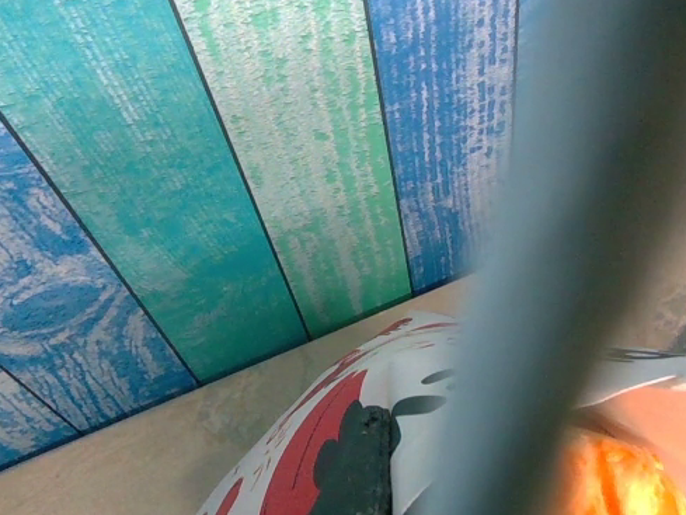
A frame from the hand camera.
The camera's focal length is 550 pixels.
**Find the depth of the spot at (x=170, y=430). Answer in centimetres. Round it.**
41

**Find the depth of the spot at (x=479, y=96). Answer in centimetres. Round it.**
36

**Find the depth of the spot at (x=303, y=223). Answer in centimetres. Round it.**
38

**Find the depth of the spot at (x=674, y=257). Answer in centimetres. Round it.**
42

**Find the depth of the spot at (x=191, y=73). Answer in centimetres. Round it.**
29

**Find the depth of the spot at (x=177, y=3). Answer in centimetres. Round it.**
26

